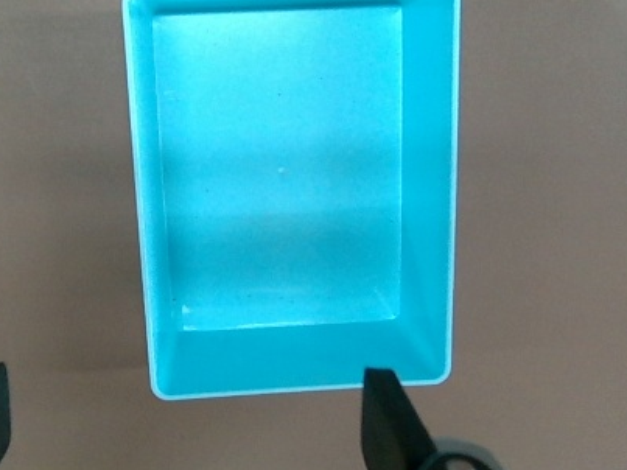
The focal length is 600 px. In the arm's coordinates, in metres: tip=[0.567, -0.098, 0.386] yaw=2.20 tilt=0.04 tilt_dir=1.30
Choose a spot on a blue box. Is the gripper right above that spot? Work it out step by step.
Blue box: at (437, 179)
Where the gripper would land: (204, 168)
Offset right in the picture ≈ 0.185 m
Offset up in the picture ≈ 0.000 m
Picture right, in the arm's axes = (cos(yaw), sin(yaw)) = (cos(2.20), sin(2.20)) = (-0.589, 0.808)
Picture up, in the arm's axes = (-sin(yaw), cos(yaw)) = (-0.808, -0.589)
Move = offset right * picture right + offset up * picture up = 0.185 * (-0.589, 0.808) + 0.000 * (-0.808, -0.589) = (-0.109, 0.149) m
New position = tip + move = (0.567, -0.098) + (-0.109, 0.149) = (0.458, 0.051) m
Length of the move = sqrt((-0.109)^2 + 0.149^2) = 0.185 m
Lined up (within 0.02 m)? 0.185 >= 0.02, so no
